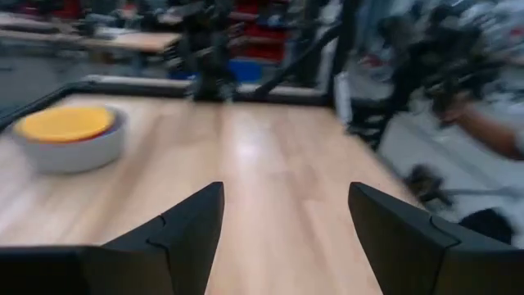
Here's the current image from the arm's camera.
How far across, left or right, is the grey bowl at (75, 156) from the jaws? Roughly is fine. Reply in plain English.

29 centimetres to the left to line up with the grey bowl.

Along the approach vector, what's the offset from the TCP to the grey bowl? Roughly is fine. Tell me briefly.

About 27 centimetres.

